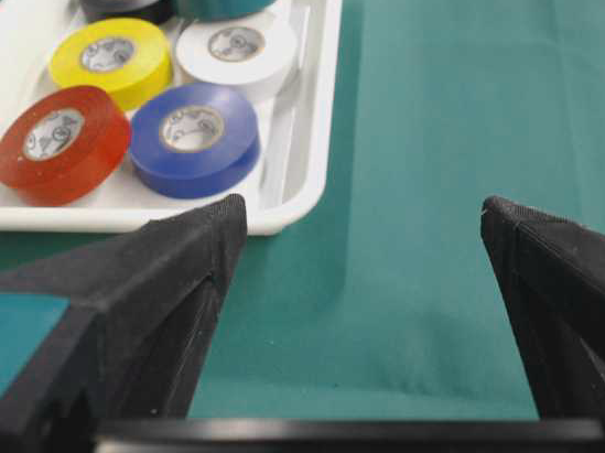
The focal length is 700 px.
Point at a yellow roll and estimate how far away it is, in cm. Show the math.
Position in the image: (118, 55)
Endpoints: (65, 40), (170, 78)
Size in the image = sqrt((170 - 65)**2 + (78 - 40)**2) = 112 px
Actual size ~ 7.7 cm
Depth = focal length * actual size / size in the image = 700 * 7.7 / 112 = 48.1 cm
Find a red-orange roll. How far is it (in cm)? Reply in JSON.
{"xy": [67, 143], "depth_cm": 39.9}
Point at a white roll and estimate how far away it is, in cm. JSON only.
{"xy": [248, 53], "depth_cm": 46.0}
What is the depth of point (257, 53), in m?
0.450
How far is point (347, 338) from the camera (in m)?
0.338
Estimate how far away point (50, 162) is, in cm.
38.0
